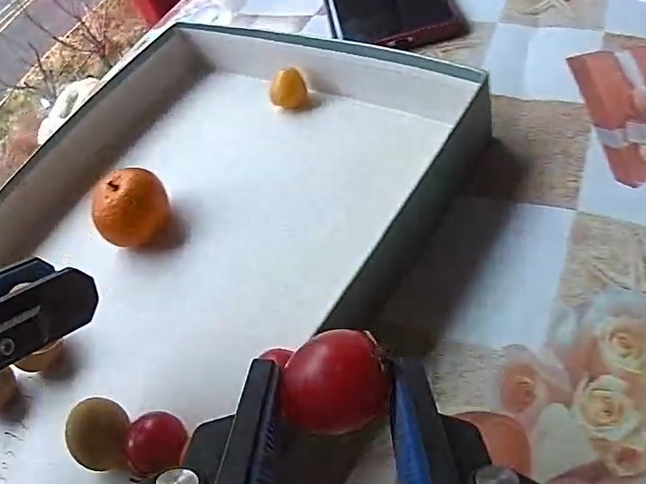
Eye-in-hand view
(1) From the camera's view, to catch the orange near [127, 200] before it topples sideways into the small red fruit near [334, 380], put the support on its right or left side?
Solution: Right.
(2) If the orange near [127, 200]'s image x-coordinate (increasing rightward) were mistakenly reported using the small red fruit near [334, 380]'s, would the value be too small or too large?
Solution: Too large.
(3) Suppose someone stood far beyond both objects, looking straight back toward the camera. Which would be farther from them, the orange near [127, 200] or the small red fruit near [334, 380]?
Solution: The small red fruit.
